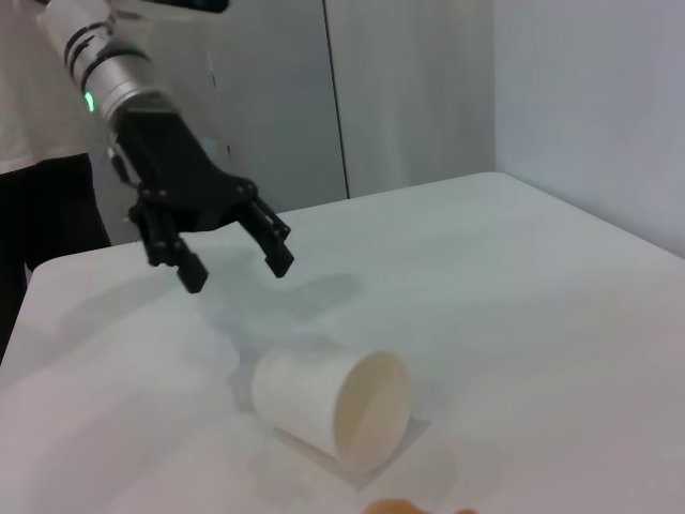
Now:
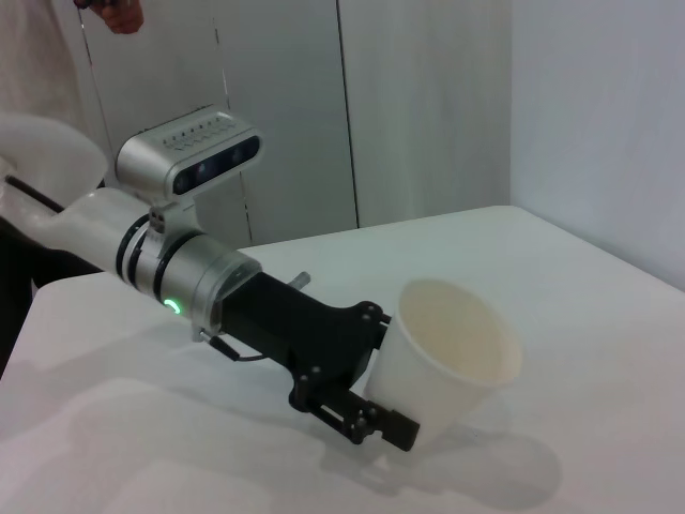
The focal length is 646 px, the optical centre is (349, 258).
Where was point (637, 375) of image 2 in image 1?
[613, 327]
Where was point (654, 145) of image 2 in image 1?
[630, 106]
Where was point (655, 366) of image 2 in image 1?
[630, 319]
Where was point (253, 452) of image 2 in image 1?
[248, 410]
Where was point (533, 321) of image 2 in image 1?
[515, 281]
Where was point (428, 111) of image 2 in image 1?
[412, 81]
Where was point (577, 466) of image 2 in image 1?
[555, 412]
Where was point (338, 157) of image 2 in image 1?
[325, 131]
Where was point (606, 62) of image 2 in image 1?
[582, 26]
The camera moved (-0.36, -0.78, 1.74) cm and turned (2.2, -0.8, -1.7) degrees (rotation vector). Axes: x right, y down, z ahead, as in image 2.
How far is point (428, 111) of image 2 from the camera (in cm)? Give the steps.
Match in image 1: (412, 81)
Lens distortion: small
With the camera's turn undone = (412, 81) rotated by (-2.2, 0.8, 1.7) degrees = (425, 109)
Shift in x = 425 - 428 = -3 px, too small to triangulate
Depth by eye ~ 126.0 cm
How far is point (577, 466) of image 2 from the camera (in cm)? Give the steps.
Match in image 1: (555, 412)
Lens distortion: small
With the camera's turn undone = (555, 412) rotated by (-2.2, 0.8, 1.7) degrees = (562, 446)
Shift in y = 446 - 466 = -20 px
Pixels from centre = 446 - 258 = 188 px
Depth = (focal length * move down - pixels from centre * move ahead) / shift = (646 * (-0.78) - 188 * 1.74) / (-20) = (-503.88 - 327.12) / (-20) = -831 / (-20) = 41.5 cm
